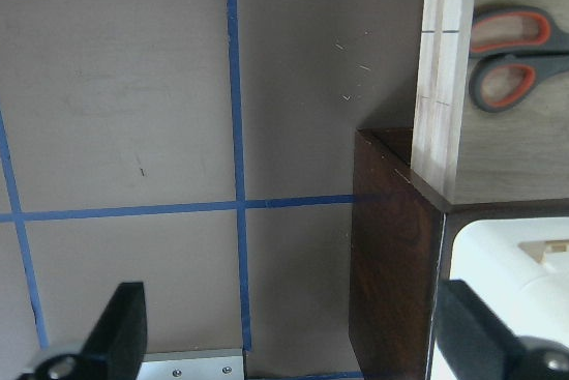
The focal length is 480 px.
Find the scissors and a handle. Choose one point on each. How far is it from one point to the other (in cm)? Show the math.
Scissors: at (522, 48), depth ≈ 35.9 cm
Handle: at (502, 82), depth ≈ 36.7 cm
Difference in the image plane ≈ 2.7 cm
Depth difference = 36.7 - 35.9 = 0.8 cm
Total distance = √(difference in the image plane² + depth difference²) = √(2.7² + 0.8²) = 2.8 cm
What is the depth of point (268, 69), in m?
0.48
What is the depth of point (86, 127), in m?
0.49
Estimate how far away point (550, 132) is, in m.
0.37
